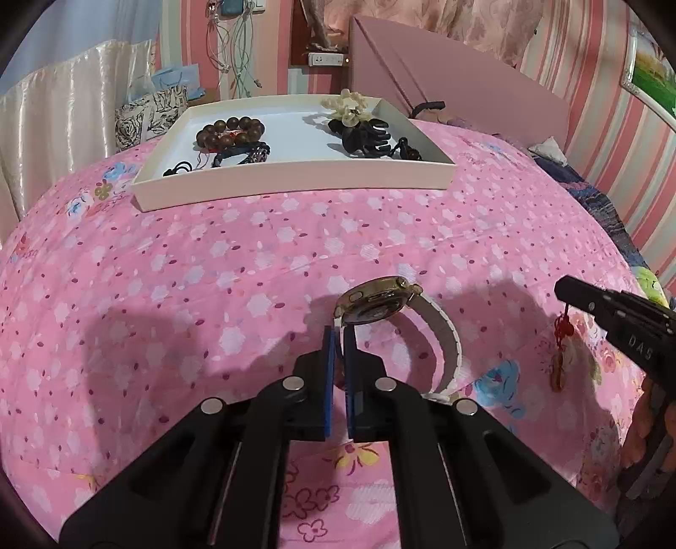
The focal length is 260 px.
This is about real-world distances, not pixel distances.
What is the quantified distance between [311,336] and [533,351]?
0.16m

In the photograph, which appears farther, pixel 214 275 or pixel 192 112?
pixel 192 112

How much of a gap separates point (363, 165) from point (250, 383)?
0.655 ft

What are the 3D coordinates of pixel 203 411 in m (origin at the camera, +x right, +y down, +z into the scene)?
(-0.039, 0.041, 0.061)

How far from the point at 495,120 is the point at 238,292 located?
1.65 metres

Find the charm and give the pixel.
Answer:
(560, 359)

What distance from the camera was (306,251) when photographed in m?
0.19

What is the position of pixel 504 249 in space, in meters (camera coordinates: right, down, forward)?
(0.163, -0.020, 0.217)

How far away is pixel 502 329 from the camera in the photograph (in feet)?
0.52

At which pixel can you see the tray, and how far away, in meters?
[296, 186], 0.231 meters

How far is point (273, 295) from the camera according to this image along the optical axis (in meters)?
0.16

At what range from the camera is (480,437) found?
5.1 centimetres

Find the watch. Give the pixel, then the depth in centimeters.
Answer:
(380, 300), 13.6 centimeters

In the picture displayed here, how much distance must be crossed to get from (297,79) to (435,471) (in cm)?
122.4

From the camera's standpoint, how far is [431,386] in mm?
132

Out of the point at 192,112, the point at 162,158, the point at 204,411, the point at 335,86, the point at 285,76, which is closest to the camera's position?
the point at 204,411

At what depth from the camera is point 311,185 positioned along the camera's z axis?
0.766 feet

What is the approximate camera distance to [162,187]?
0.19 m

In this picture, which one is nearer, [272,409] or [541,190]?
[272,409]

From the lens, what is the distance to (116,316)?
133 mm
